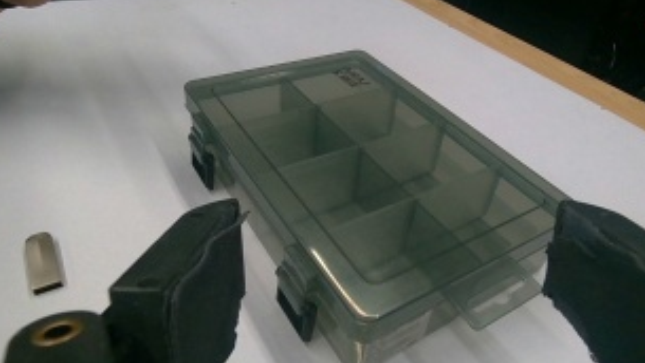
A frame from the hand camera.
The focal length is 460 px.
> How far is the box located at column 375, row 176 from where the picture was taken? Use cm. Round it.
25 cm
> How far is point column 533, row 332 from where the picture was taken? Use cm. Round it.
21 cm
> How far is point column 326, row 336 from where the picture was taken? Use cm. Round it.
20 cm
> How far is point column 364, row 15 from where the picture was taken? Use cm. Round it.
53 cm
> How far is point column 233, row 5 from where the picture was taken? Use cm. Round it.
53 cm
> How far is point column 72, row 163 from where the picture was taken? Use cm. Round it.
29 cm
